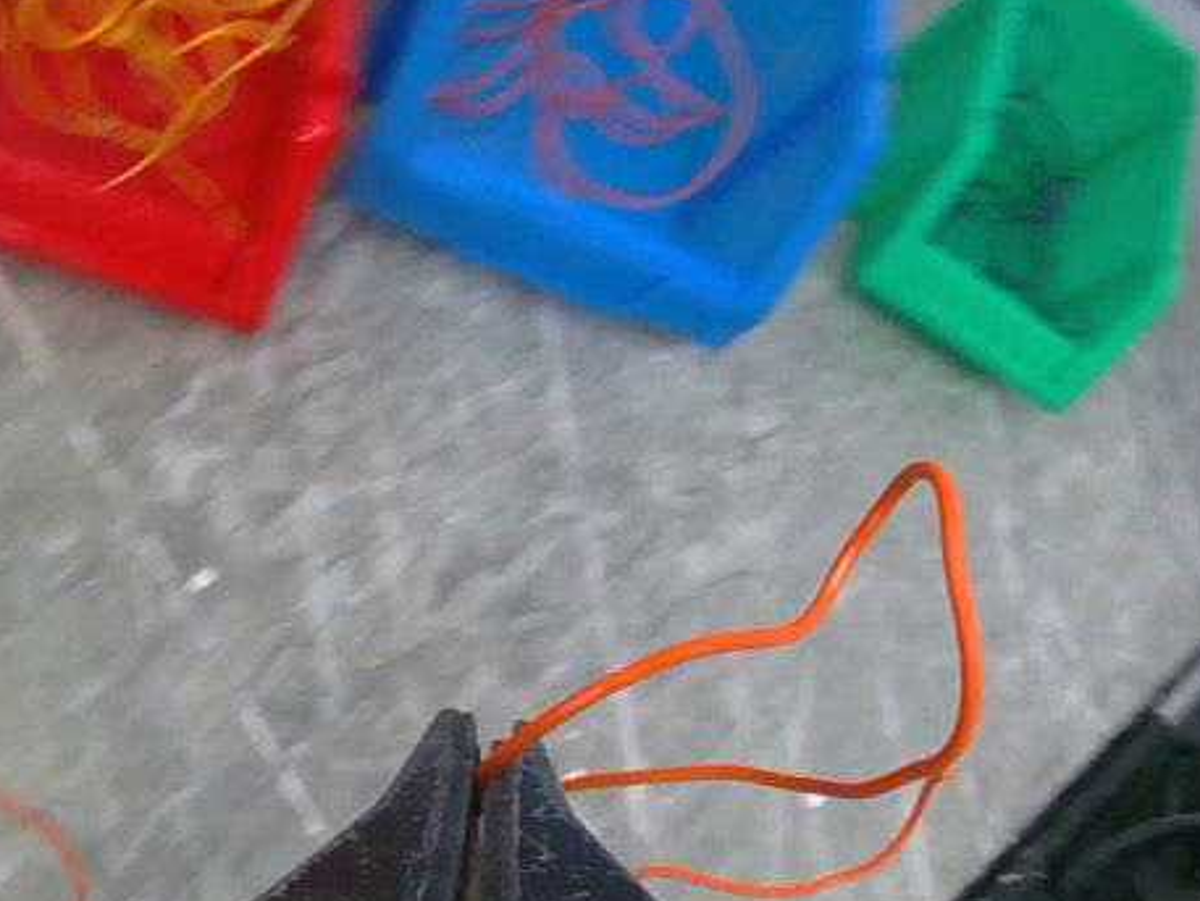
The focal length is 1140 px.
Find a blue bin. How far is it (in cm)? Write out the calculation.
Pixel: (686, 269)
Edge pixels: (353, 157), (875, 157)
Span in pixels = 875 − 353 = 522 px
Real span ≈ 16.7 cm
Depth = focal length × real span ÷ span in pixels = 1140 × 16.7 ÷ 522 = 36.5 cm
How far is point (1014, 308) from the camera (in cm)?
48.4
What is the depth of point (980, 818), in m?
0.480
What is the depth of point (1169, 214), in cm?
49.4
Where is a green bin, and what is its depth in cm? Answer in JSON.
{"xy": [1020, 256], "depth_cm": 54.8}
